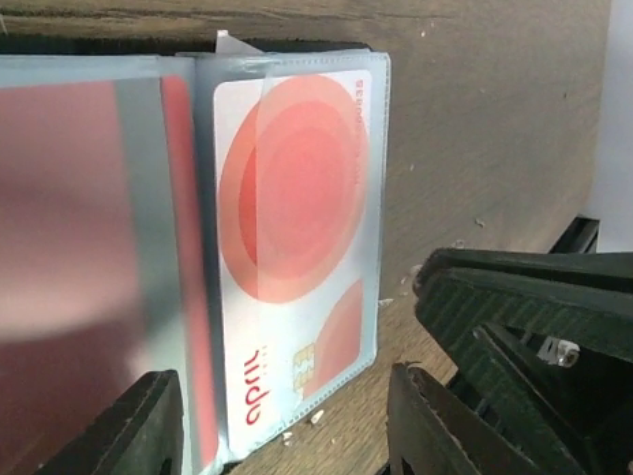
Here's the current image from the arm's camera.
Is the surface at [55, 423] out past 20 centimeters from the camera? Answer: no
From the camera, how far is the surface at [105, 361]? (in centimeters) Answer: The depth is 9.3 centimeters.
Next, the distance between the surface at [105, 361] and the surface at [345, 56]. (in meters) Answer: Close to 0.087 meters.
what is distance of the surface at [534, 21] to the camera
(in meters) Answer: Around 0.310 meters.
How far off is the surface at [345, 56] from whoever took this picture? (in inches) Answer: Looks like 5.1 inches.
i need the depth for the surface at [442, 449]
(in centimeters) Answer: Estimated at 6.7 centimeters.
